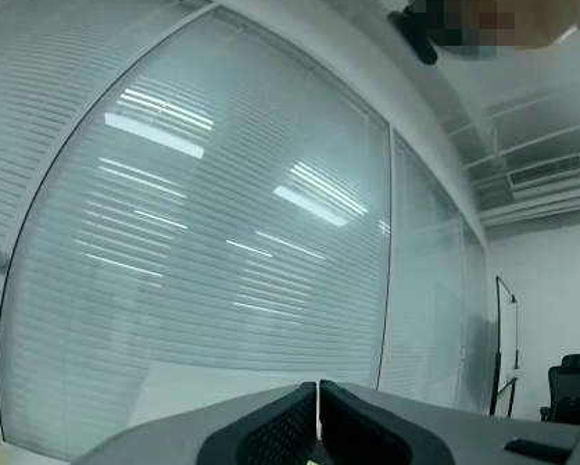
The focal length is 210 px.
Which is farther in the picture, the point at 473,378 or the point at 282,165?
the point at 473,378

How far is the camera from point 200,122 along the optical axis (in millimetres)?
551

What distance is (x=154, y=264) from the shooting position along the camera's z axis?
402 mm

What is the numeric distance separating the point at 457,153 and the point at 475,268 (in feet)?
4.88

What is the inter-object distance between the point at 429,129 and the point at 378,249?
1.66 metres

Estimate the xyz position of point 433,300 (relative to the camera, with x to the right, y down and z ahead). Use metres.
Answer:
(0.818, 0.358, 0.986)

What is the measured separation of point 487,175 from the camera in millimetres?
2229

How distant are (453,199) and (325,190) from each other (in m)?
1.60

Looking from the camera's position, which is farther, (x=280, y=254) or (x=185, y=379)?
(x=280, y=254)

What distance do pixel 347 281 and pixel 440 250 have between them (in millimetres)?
950

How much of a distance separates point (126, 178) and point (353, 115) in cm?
97.7

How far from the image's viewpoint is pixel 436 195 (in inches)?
54.02

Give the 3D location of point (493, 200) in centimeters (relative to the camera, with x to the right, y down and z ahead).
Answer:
(288.7, -62.3, 230.4)

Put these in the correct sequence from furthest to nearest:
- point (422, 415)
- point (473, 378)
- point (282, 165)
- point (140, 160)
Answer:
point (473, 378) > point (282, 165) > point (140, 160) > point (422, 415)

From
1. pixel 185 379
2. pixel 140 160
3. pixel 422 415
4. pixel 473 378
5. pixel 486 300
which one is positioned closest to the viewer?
pixel 422 415

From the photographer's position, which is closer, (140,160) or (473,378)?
(140,160)

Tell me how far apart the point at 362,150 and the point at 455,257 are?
1178 millimetres

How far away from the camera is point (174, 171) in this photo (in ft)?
1.58

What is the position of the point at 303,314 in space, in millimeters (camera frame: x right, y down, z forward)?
(35, 224, 542)

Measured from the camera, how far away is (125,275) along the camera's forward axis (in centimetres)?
36.6

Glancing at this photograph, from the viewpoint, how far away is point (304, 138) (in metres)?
0.74

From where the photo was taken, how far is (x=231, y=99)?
2.057 feet

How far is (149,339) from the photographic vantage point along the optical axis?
1.142ft
